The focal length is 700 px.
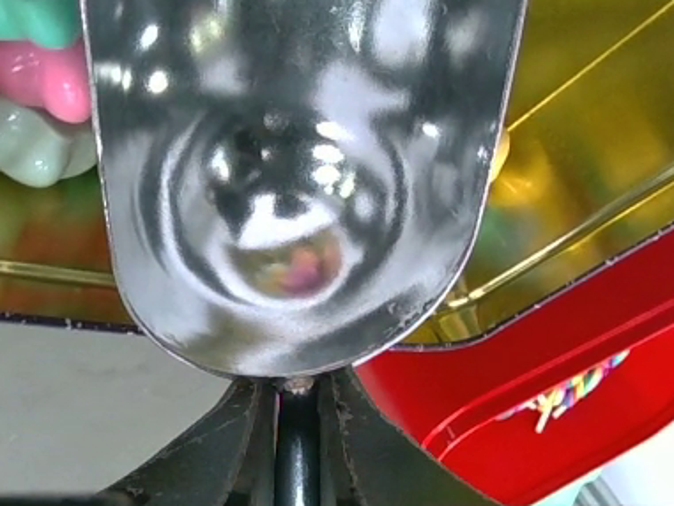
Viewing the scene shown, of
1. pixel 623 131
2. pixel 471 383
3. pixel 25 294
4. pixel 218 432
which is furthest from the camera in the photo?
pixel 471 383

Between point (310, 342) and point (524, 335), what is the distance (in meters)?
0.157

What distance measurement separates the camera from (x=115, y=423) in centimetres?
24.4

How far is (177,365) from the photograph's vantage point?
9.27 inches

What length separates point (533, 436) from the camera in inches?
16.58

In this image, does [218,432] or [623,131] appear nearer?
[218,432]

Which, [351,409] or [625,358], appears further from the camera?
[625,358]

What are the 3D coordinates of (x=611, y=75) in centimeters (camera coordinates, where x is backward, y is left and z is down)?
(-17.5, -6.8, -4.4)

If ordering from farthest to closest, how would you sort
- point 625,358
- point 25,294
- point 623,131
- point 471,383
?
point 625,358 → point 471,383 → point 623,131 → point 25,294

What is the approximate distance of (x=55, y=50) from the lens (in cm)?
12.1

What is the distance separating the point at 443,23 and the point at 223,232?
0.045 metres

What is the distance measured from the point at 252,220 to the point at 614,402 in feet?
1.250

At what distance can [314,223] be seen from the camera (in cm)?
10.8

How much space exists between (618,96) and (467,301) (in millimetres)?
65

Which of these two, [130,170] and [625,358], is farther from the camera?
[625,358]

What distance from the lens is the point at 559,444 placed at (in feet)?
1.371

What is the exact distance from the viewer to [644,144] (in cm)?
16.9

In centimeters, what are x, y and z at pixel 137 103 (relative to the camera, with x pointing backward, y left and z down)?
(-10.2, 3.0, -2.2)

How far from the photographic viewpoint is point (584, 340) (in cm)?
25.2

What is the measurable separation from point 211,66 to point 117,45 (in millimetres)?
14

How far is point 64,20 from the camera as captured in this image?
0.380ft

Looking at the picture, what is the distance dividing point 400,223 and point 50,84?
0.223 ft

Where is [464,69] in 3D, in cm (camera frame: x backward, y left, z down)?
(-10.5, -1.9, -2.7)
